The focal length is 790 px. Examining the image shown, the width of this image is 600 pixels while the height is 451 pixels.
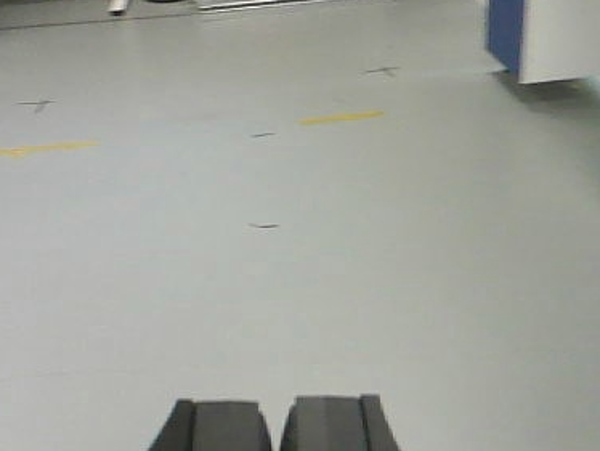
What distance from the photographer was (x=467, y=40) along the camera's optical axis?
3.252m

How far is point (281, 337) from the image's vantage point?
160.8 cm

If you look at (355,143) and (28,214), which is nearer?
(28,214)

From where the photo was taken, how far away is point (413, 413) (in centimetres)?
139.9

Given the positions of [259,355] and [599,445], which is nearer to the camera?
[599,445]

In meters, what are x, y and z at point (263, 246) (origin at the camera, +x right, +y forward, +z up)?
(-0.088, 1.933, -0.051)

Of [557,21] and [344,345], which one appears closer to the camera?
[344,345]

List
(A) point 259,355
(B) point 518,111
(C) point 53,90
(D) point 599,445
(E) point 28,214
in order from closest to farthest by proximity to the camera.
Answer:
1. (D) point 599,445
2. (A) point 259,355
3. (E) point 28,214
4. (B) point 518,111
5. (C) point 53,90

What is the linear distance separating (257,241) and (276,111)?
882mm

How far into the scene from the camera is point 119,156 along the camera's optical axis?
97.18 inches

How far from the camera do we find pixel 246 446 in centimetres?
11.3

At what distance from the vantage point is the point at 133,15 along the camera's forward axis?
3.955 metres

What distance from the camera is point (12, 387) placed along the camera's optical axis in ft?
4.985

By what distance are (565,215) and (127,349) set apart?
3.642 ft

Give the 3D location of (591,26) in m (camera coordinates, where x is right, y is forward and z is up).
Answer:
(0.864, 2.411, 0.591)

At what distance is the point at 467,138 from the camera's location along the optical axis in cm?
241.8

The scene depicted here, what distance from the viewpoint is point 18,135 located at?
2658 millimetres

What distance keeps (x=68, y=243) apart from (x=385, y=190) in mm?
851

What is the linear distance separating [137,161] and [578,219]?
4.199 feet

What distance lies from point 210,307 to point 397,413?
0.508 meters

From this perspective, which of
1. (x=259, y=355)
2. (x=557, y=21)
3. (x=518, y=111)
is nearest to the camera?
(x=259, y=355)

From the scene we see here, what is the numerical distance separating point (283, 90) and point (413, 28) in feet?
2.843

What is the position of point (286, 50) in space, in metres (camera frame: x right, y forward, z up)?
(-0.057, 3.306, 0.727)
